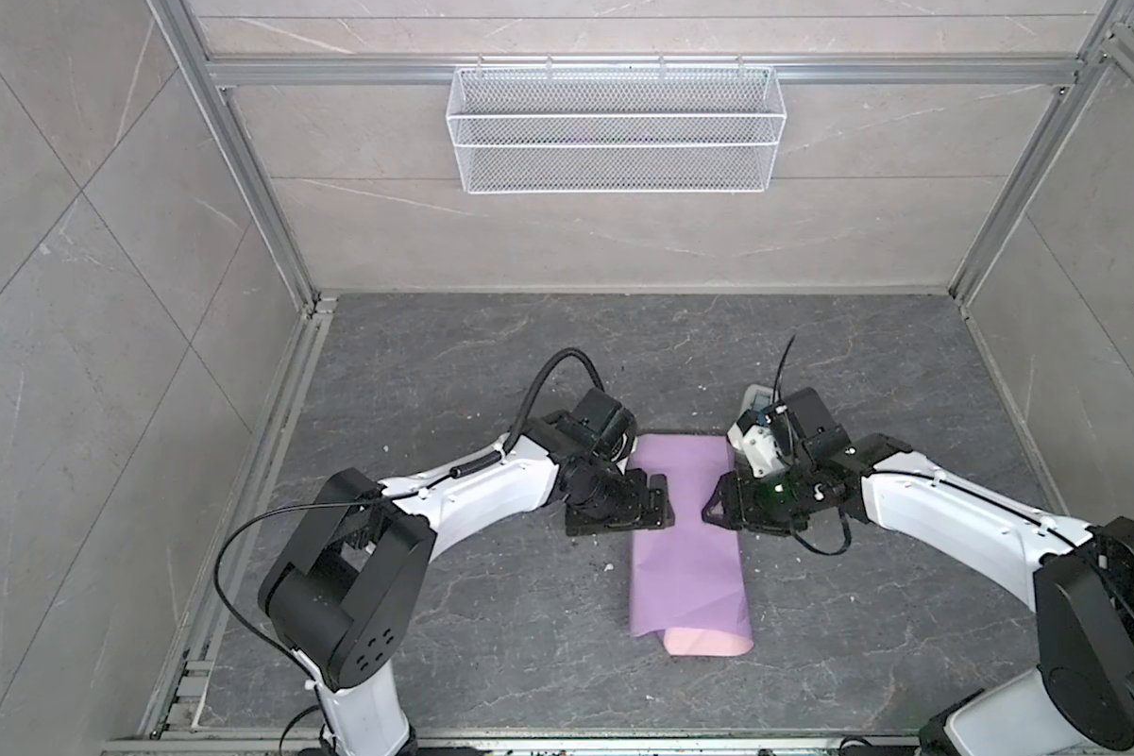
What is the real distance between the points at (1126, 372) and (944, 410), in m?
0.241
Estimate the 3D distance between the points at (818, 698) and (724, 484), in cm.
27.7
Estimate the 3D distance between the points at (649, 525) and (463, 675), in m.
0.293
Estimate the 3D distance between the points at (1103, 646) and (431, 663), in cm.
68.9
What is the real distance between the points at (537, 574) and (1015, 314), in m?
0.876
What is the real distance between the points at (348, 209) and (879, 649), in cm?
100.1
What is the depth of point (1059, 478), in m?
1.039
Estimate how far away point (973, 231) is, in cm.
117.2
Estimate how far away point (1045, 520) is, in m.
0.507
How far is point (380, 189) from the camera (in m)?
1.097
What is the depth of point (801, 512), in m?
0.758
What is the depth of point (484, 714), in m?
0.801
